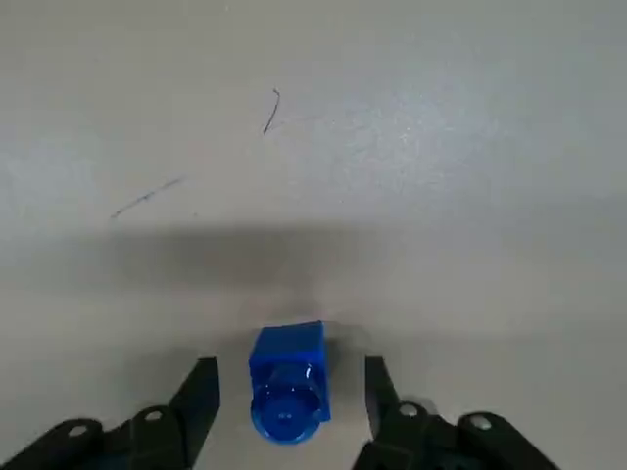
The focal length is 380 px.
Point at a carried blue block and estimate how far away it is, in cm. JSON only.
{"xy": [290, 406], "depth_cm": 13.5}
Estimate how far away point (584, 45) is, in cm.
17.2
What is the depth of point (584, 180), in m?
0.178
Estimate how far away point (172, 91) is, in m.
0.178
